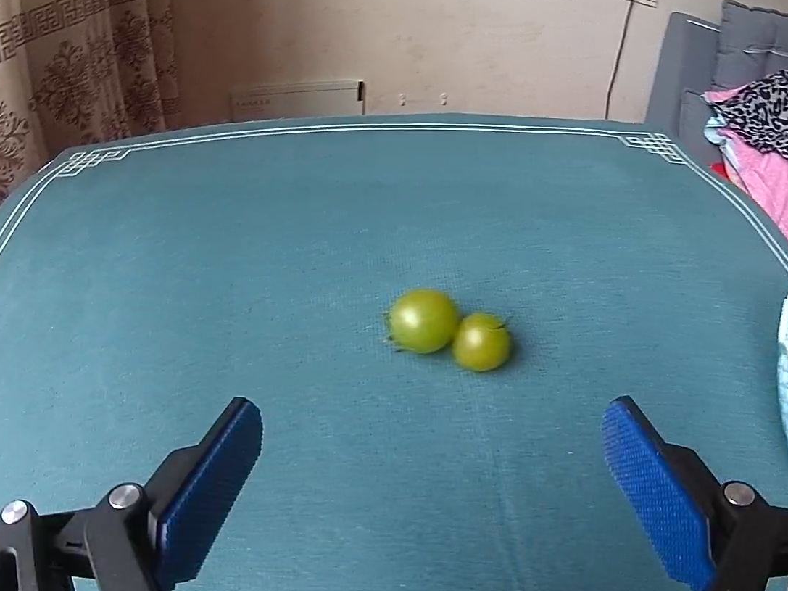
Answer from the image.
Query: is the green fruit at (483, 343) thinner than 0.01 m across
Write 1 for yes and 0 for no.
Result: 0
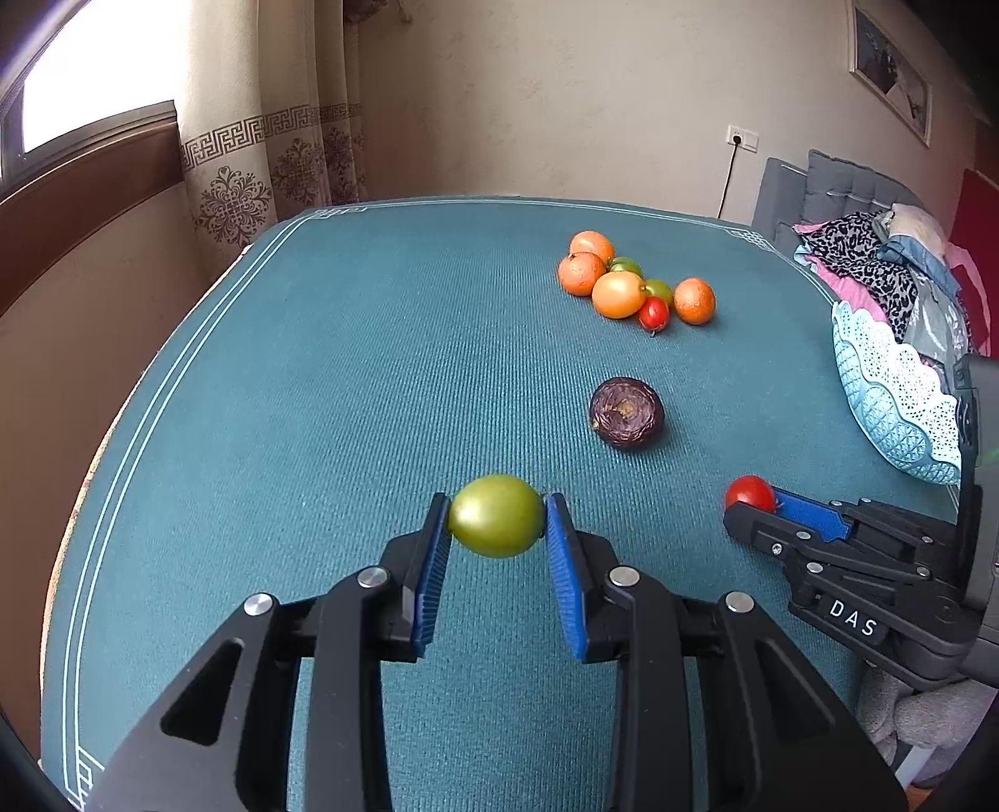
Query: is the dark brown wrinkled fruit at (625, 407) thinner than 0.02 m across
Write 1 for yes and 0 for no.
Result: 0
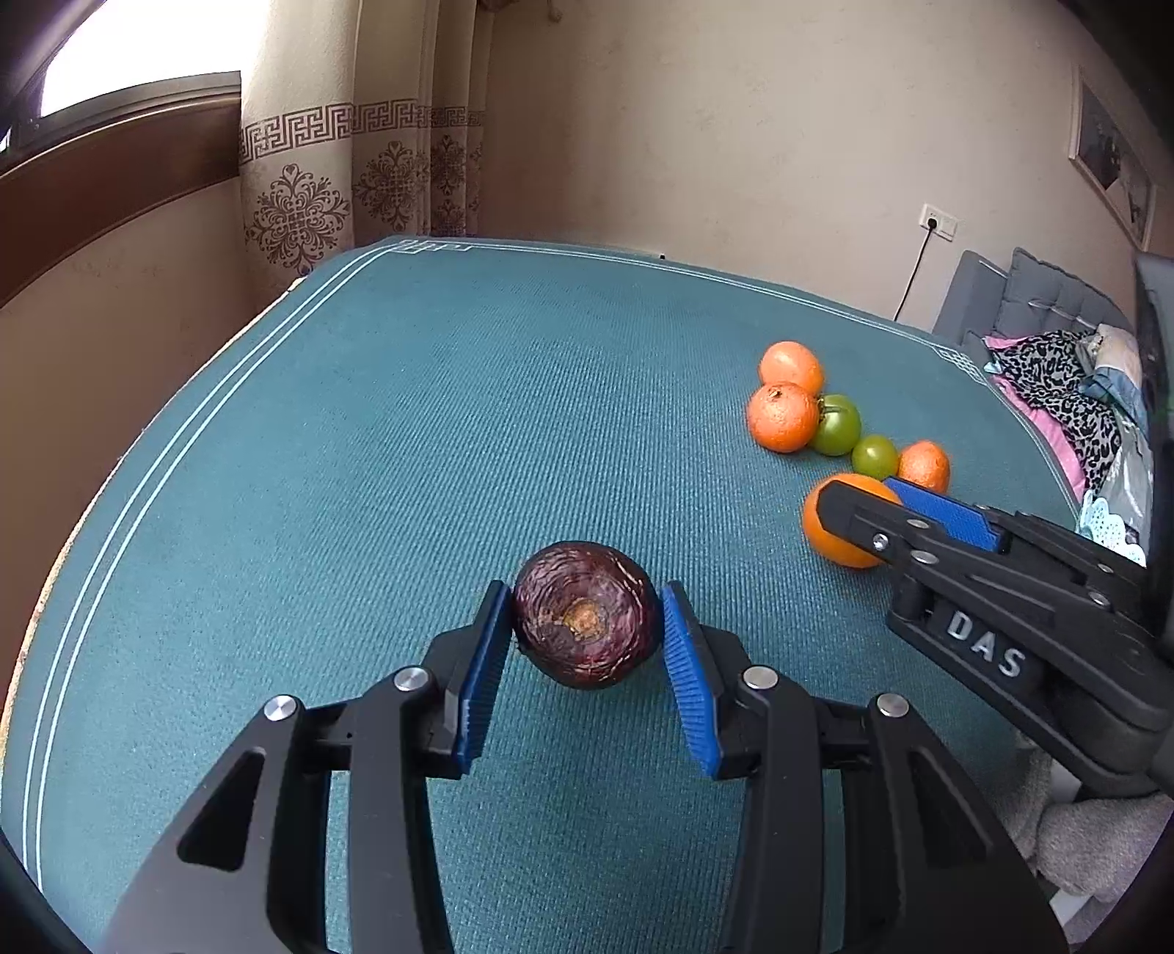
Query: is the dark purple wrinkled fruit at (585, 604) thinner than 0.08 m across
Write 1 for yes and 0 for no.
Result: 1
